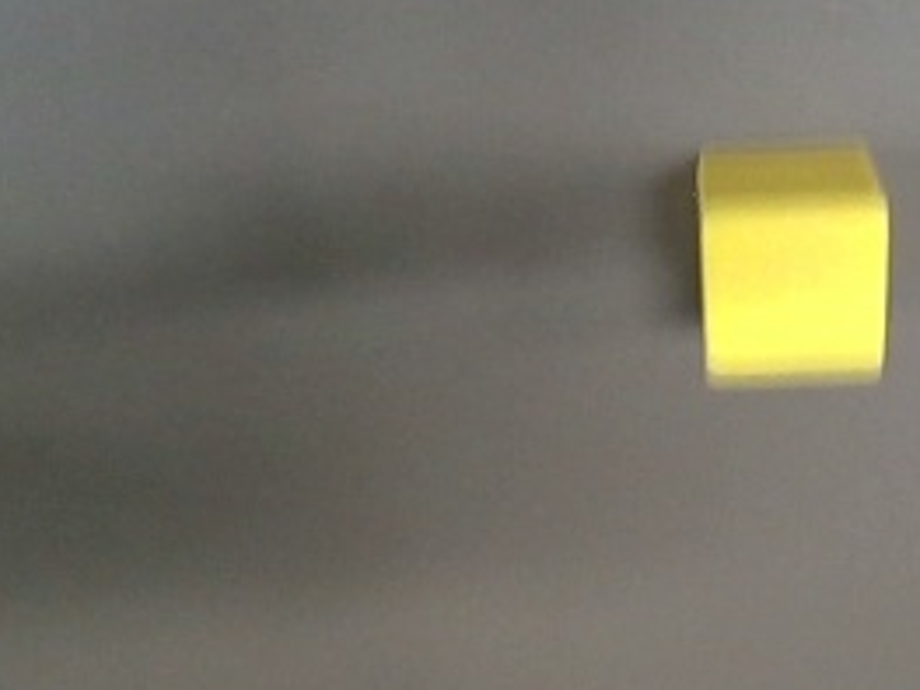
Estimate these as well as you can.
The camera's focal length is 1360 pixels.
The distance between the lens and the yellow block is 36.7 cm.
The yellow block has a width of 5.0 cm.
